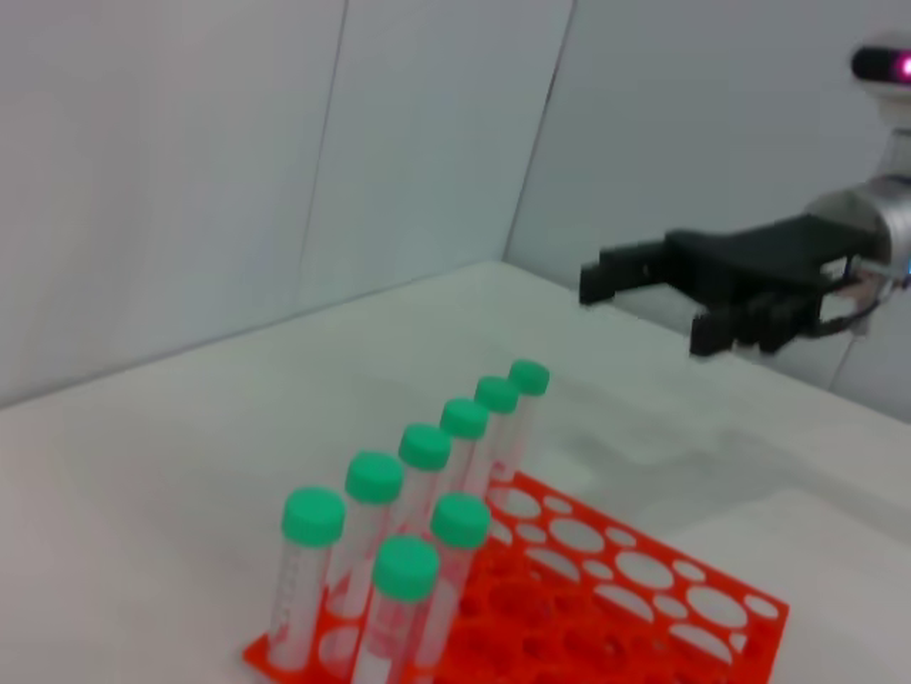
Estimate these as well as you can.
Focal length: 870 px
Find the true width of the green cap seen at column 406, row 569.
Looks like 2.0cm.
